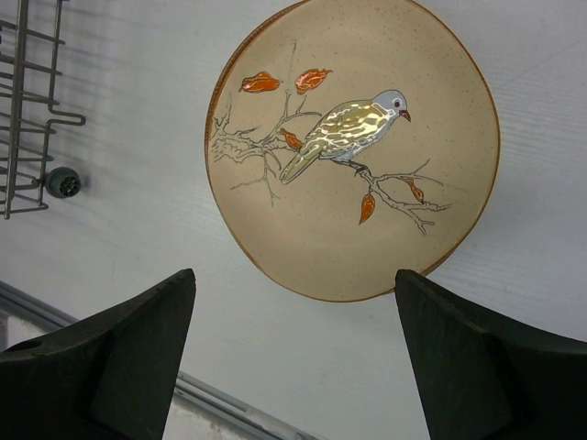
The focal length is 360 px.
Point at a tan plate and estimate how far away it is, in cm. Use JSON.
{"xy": [337, 78], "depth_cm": 24.2}
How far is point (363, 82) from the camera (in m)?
0.233
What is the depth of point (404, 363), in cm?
30.4
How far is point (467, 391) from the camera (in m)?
0.086
